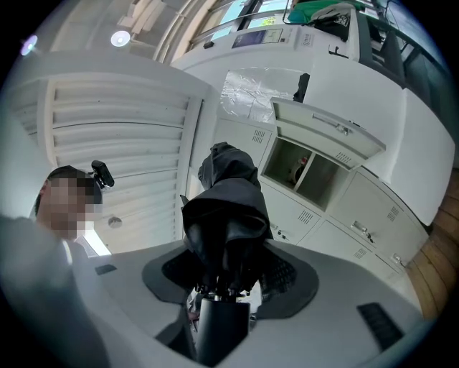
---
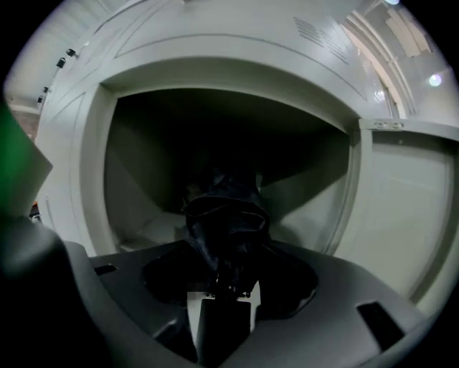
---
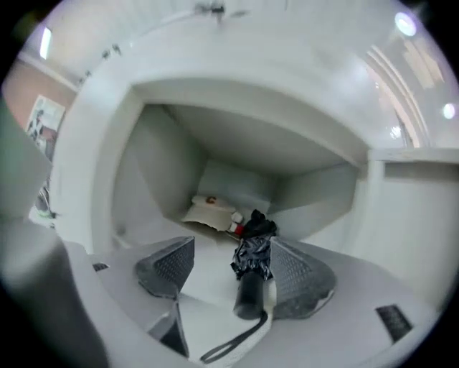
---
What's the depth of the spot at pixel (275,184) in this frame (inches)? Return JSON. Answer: {"result_in": 16}
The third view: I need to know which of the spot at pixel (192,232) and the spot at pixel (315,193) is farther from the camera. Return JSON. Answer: {"result": "spot at pixel (192,232)"}
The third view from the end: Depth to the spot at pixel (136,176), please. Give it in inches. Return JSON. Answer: {"result_in": 52}
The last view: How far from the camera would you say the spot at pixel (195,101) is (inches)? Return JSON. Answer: {"result_in": 3}
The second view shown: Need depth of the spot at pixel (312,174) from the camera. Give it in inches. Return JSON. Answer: {"result_in": 6}
